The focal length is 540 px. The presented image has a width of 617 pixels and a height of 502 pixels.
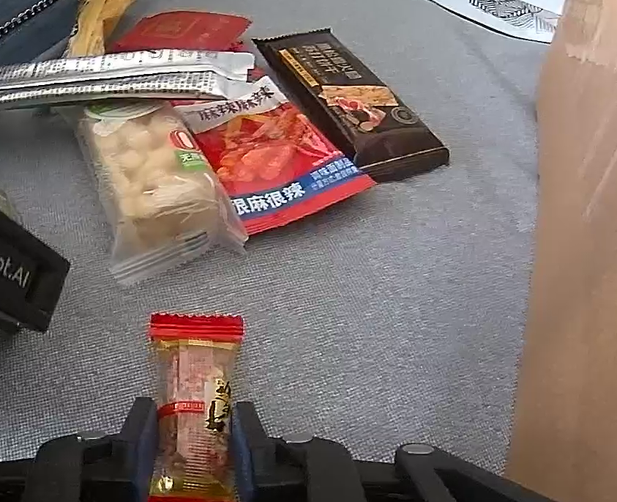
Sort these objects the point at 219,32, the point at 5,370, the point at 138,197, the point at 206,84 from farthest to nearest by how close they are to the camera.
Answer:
the point at 219,32 → the point at 206,84 → the point at 138,197 → the point at 5,370

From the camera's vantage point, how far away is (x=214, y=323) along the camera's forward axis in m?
0.180

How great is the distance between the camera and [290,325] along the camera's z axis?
19.7 cm

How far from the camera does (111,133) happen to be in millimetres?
215

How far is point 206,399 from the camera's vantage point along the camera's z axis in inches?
5.73

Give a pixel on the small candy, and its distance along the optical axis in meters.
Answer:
(195, 418), 0.141 meters

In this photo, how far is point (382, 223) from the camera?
0.235 metres

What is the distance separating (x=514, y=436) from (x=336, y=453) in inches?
4.42

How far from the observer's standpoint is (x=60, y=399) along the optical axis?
0.164 metres

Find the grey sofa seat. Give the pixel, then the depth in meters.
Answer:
(384, 308), 0.207 meters

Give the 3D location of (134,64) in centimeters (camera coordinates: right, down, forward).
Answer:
(-7.6, -8.6, 22.9)

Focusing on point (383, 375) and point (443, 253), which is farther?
point (443, 253)

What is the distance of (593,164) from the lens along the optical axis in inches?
7.00

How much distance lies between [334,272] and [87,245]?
0.327 ft

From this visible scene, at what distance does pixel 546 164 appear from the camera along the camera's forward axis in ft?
0.848

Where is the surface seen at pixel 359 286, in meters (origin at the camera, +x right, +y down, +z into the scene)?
(0.020, 0.014, 0.212)

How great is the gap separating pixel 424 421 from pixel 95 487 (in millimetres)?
126

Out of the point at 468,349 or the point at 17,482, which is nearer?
the point at 17,482

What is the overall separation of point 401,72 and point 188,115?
0.140m
